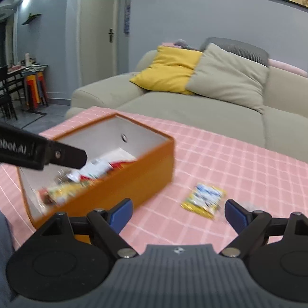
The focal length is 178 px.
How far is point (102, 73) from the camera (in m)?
2.38
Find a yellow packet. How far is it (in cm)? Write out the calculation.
Location: (203, 198)
Edges: (189, 194), (219, 206)
Apparent size = √((219 - 189)² + (206 - 194)²) = 32 px
Actual size ≈ 6.7 cm
Depth = focal length × actual size / apparent size = 178 × 6.7 / 32 = 37.3 cm
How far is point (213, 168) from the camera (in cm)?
46.1
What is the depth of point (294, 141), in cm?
63.2
